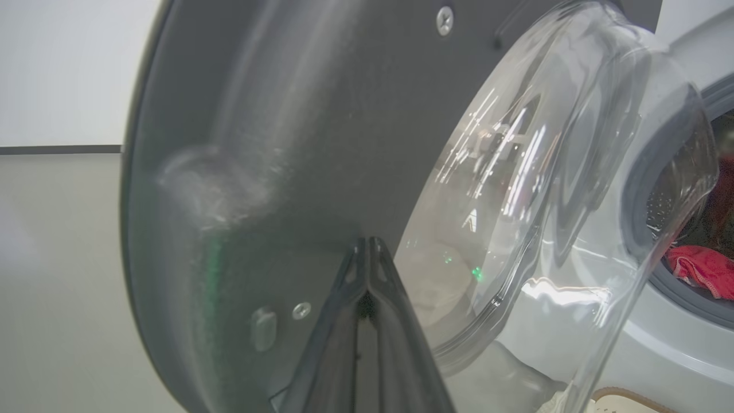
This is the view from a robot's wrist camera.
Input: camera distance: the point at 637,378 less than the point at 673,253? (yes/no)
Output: No.
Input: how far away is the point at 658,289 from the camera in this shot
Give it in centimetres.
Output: I'd say 40.2 cm.
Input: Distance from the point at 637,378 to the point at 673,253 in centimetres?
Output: Approximately 23.2 cm.
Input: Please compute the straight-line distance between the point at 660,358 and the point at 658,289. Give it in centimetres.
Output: About 11.9 cm.
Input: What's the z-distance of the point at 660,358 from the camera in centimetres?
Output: It's 41.8 cm away.
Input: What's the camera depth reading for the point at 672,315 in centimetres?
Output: That's 39.8 cm.
